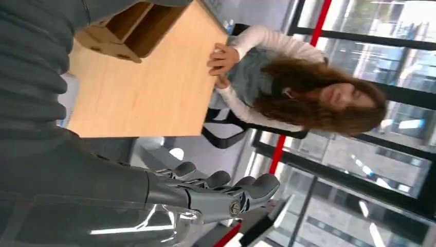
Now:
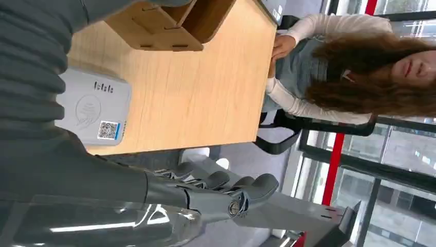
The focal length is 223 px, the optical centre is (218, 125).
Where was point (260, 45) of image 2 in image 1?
[210, 51]
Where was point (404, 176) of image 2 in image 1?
[338, 176]
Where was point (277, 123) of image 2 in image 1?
[229, 120]
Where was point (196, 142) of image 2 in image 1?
[142, 132]
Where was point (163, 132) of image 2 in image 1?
[108, 121]
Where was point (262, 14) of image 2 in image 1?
[213, 24]
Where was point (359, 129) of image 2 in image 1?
[294, 135]
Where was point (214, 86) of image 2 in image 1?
[162, 84]
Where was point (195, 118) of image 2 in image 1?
[141, 111]
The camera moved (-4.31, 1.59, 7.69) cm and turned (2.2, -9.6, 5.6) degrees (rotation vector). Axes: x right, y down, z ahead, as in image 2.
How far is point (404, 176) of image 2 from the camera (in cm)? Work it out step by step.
Same point in image 1: (338, 176)
Lens distortion: small
With the camera's turn undone = (338, 176) rotated by (-2.2, 9.6, -5.6) degrees = (399, 176)
Shift in x = 399 − 404 = -5 px, too small to triangulate
Depth by eye ≈ 251.4 cm
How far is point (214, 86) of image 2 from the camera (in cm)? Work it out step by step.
Same point in image 1: (162, 84)
Lens distortion: small
With the camera's turn undone = (162, 84) rotated by (-2.2, 9.6, -5.6) degrees = (197, 97)
Shift in x = 197 − 214 = -17 px
Pixels from centre = 197 − 218 = -21 px
Depth = (focal length × move right − pixels from centre × move ahead) / shift = (223 × (-4.31) − (-21) × 7.69) / (-17) = (-961.13 − (-161.49)) / (-17) = -799.64 / (-17) = 47.0 cm
